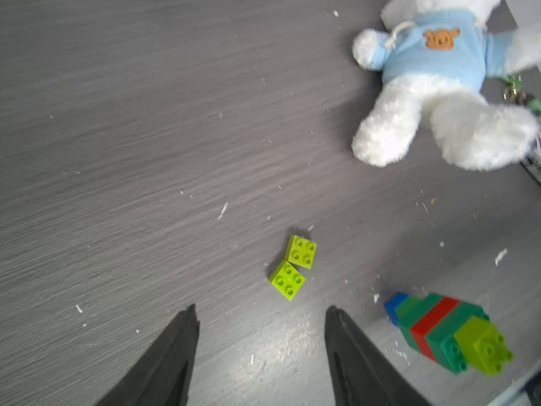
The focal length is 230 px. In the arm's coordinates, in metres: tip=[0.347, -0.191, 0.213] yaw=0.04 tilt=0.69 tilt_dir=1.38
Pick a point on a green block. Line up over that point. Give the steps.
Green block: at (482, 344)
Spot straight below the gripper: (229, 271)
Error right in the image ≈ 0.221 m
Error up in the image ≈ -0.054 m
Image right, in the arm's axes = (cos(yaw), sin(yaw)) = (cos(0.04), sin(0.04)) = (0.999, 0.040)
Image up, in the arm's axes = (-sin(yaw), cos(yaw)) = (-0.040, 0.999)
Move = error right × image right + error up × image up = 0.221 × (0.999, 0.040) + (-0.054) × (-0.040, 0.999) = (0.223, -0.045) m
New position = tip + move = (0.347, -0.191) + (0.223, -0.045) = (0.570, -0.236) m
Distance to move = √(0.223² + (-0.045)²) = 0.227 m
Already lined up (within 0.02 m)? 0.227 ≥ 0.02, so no
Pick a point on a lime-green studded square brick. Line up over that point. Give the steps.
Lime-green studded square brick: at (302, 248)
Spot straight below the gripper: (229, 271)
Error right in the image ≈ 0.090 m
Error up in the image ≈ 0.026 m
Image right, in the arm's axes = (cos(yaw), sin(yaw)) = (cos(0.04), sin(0.04)) = (0.999, 0.040)
Image up, in the arm's axes = (-sin(yaw), cos(yaw)) = (-0.040, 0.999)
Move = error right × image right + error up × image up = 0.090 × (0.999, 0.040) + 0.026 × (-0.040, 0.999) = (0.089, 0.030) m
New position = tip + move = (0.347, -0.191) + (0.089, 0.030) = (0.436, -0.161) m
Distance to move = √(0.089² + 0.030²) = 0.094 m
Already lined up (within 0.02 m)? 0.094 ≥ 0.02, so no
